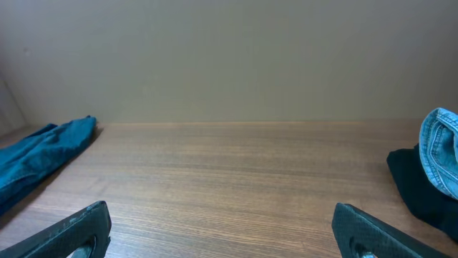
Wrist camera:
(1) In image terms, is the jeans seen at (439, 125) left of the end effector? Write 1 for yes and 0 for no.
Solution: 0
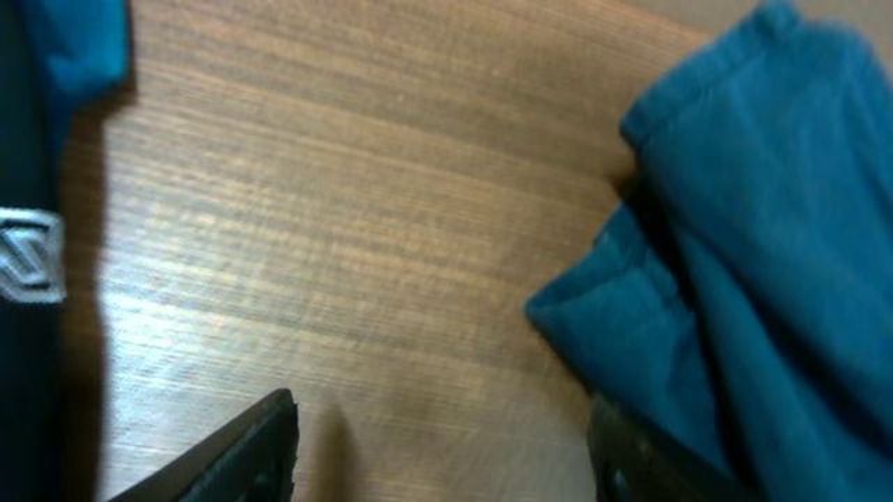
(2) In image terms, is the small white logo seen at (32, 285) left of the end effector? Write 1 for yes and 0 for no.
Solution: 1
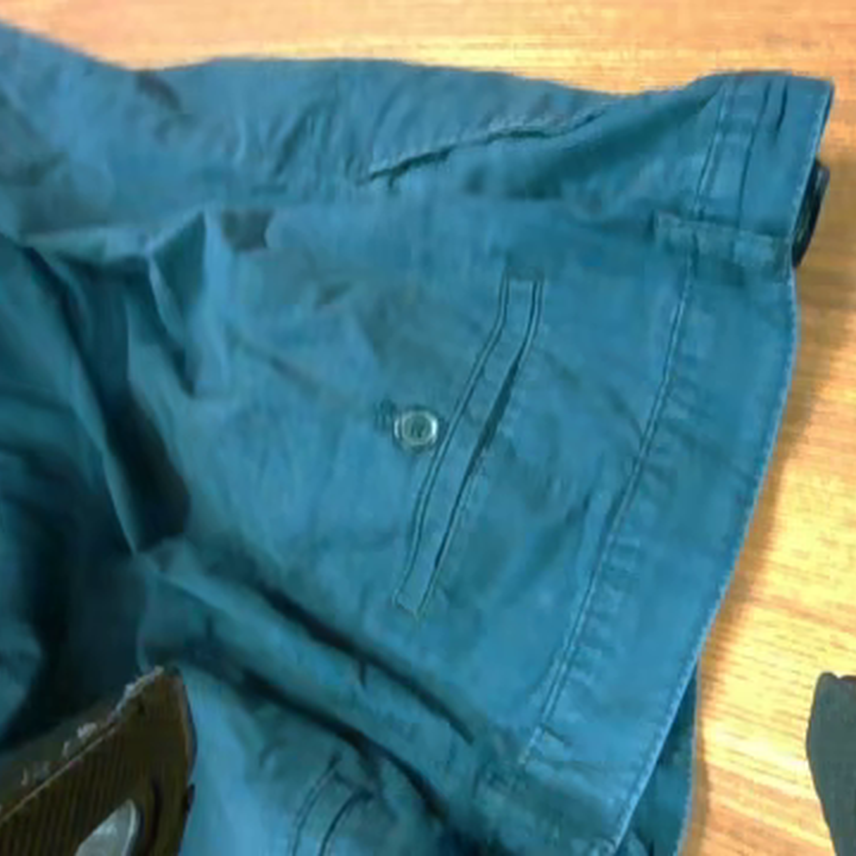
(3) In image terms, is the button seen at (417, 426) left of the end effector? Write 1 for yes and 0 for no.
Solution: 1
